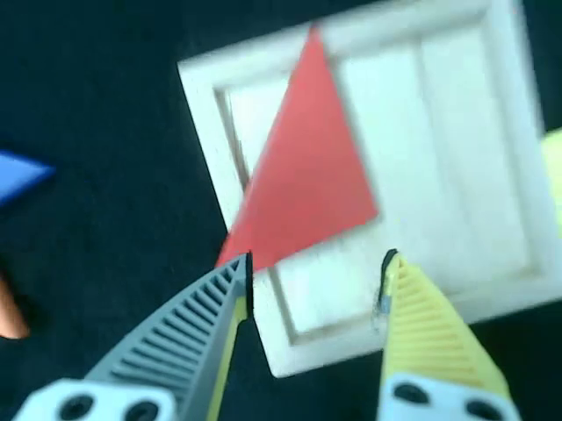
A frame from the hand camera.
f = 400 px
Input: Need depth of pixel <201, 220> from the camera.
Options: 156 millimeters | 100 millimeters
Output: 156 millimeters
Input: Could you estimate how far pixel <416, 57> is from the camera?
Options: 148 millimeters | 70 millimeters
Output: 148 millimeters
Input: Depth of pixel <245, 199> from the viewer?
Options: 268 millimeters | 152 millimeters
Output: 152 millimeters
